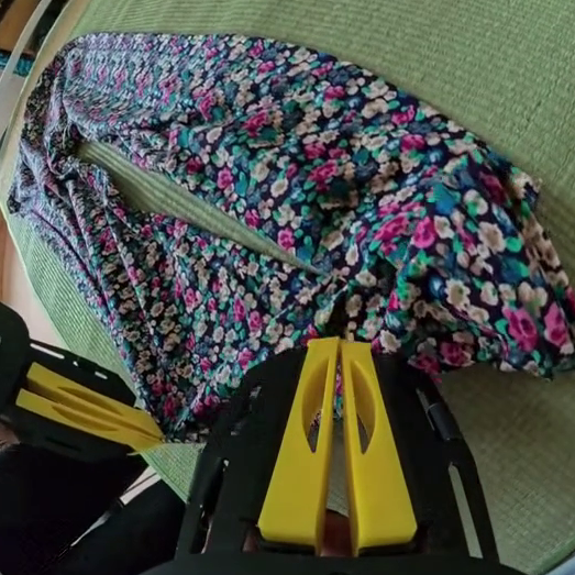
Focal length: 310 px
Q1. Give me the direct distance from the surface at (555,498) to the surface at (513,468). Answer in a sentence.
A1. It's about 0.042 m.

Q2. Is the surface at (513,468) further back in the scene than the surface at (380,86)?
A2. No

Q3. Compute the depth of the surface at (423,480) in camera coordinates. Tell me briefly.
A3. 0.057 m from the camera.

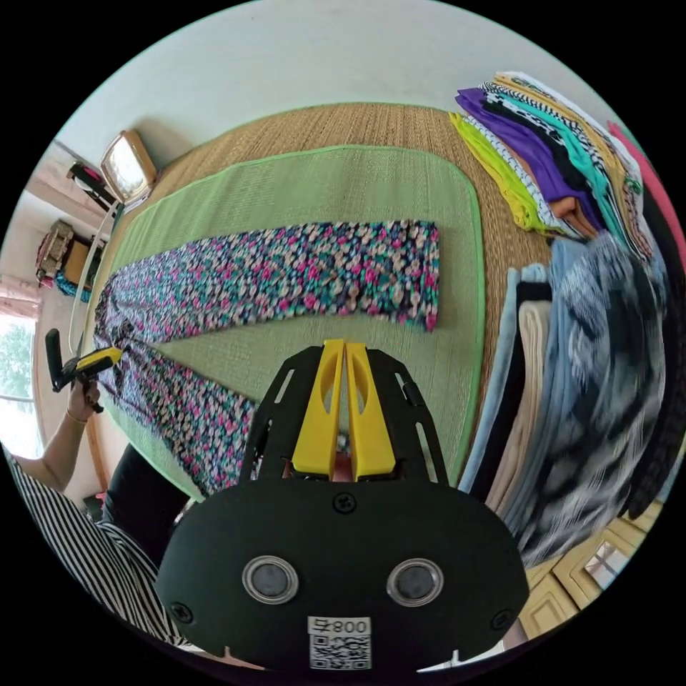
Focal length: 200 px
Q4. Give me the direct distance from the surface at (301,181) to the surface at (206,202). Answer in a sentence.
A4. It's about 0.218 m.

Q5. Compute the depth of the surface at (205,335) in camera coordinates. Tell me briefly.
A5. 0.250 m from the camera.

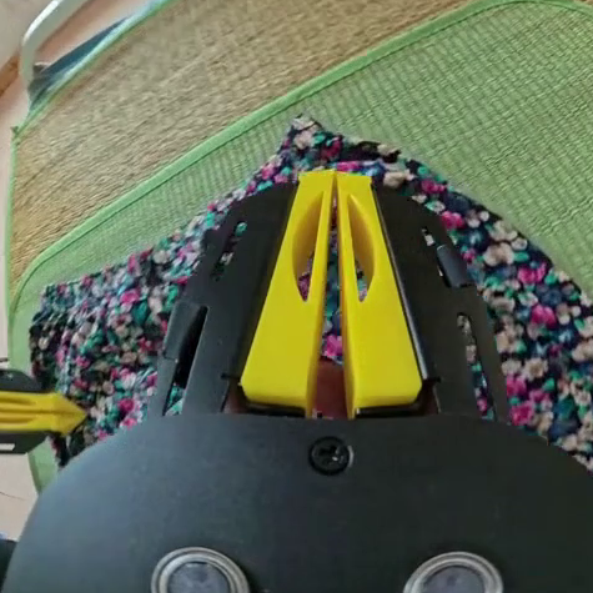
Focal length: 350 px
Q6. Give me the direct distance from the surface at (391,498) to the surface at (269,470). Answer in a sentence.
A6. It's about 0.019 m.

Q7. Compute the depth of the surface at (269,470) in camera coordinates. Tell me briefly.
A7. 0.053 m from the camera.

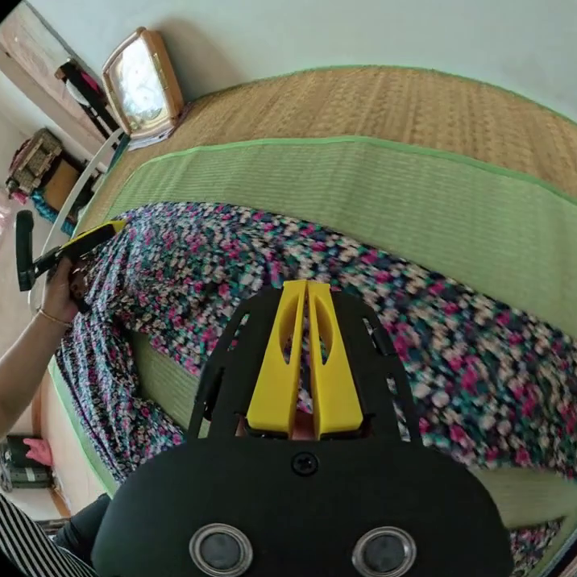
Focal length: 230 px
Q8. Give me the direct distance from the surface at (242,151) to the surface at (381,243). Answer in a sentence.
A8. It's about 0.243 m.

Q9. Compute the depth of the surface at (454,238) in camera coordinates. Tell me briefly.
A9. 0.159 m from the camera.

